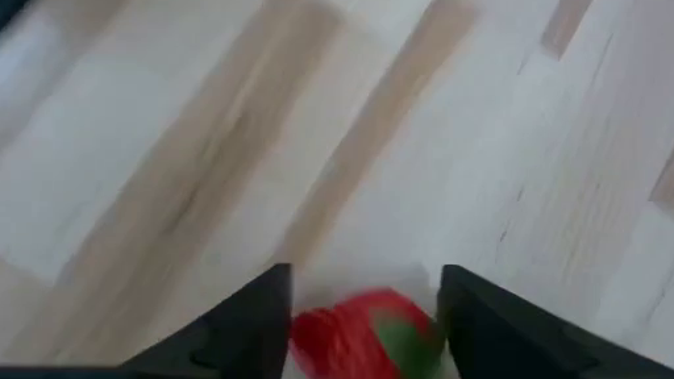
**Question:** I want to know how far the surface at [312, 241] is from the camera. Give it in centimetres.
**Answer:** The depth is 11.7 centimeters.

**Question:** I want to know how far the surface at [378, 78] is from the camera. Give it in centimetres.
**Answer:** The depth is 13.0 centimeters.

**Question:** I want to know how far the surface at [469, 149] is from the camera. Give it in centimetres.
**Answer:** The depth is 12.7 centimeters.

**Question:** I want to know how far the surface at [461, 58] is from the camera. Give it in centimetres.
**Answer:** The depth is 13.4 centimeters.

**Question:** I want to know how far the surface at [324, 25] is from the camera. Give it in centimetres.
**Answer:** The depth is 13.2 centimeters.

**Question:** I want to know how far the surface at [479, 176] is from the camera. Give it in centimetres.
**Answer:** The depth is 12.5 centimeters.

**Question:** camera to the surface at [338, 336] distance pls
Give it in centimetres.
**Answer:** About 9.1 centimeters from the camera.

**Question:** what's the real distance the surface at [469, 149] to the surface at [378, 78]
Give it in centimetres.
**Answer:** approx 3.4 centimeters

